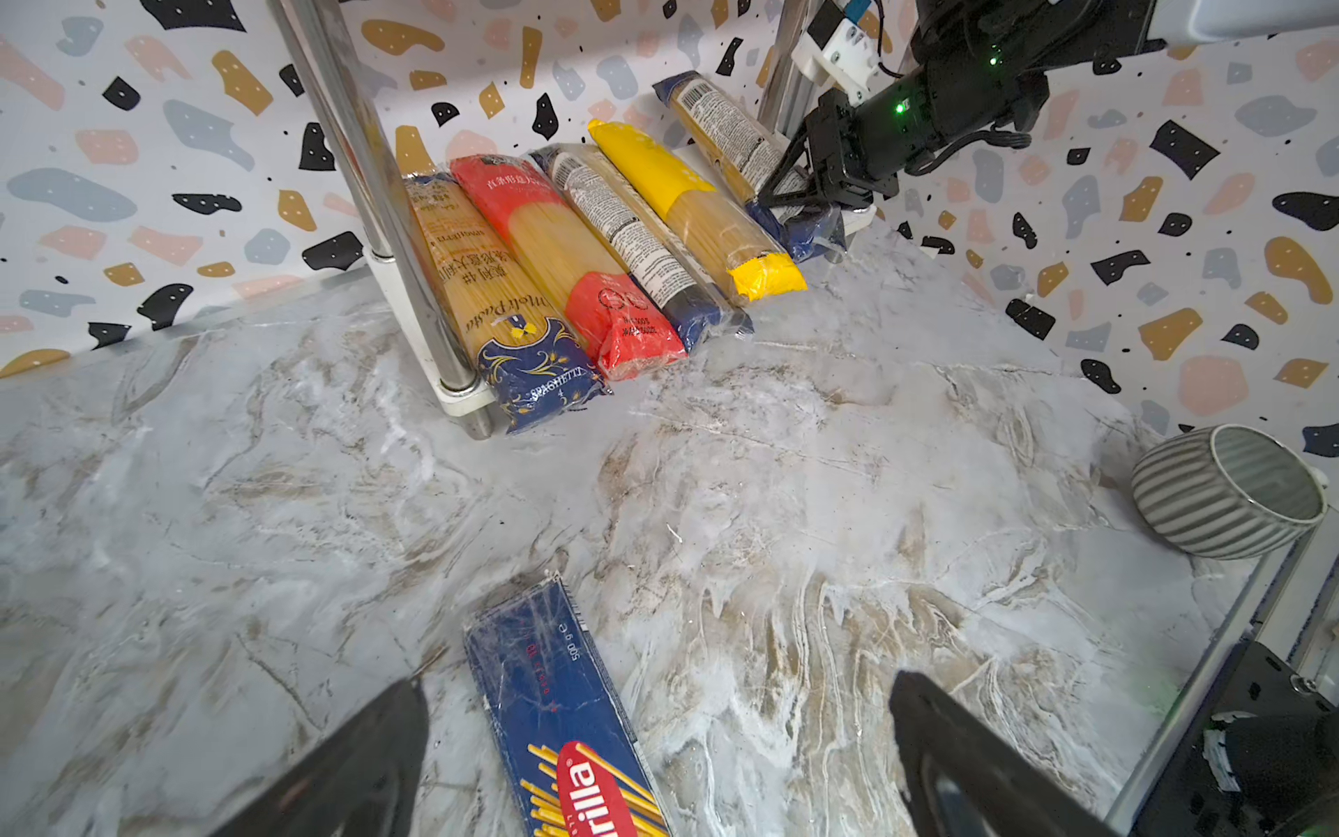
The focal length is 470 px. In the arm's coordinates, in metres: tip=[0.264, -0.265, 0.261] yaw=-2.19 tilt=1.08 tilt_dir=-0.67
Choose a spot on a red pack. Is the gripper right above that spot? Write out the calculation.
Red pack: at (616, 318)
Going straight down, the gripper lands at: (621, 766)
Offset right in the image ≈ -0.017 m
Offset up in the image ≈ 0.249 m
Image right, in the arm's axes = (cos(yaw), sin(yaw)) = (cos(-2.19), sin(-2.19)) = (-0.580, -0.814)
Image up, in the arm's axes = (-sin(yaw), cos(yaw)) = (0.814, -0.580)
Move = offset right × image right + offset up × image up = -0.017 × (-0.580, -0.814) + 0.249 × (0.814, -0.580) = (0.213, -0.131) m
Goal = tip + move = (0.264, -0.265) + (0.213, -0.131) = (0.477, -0.396) m
Distance to move = √(0.213² + (-0.131)²) = 0.250 m
Lined up (within 0.02 m)? 0.250 ≥ 0.02, so no
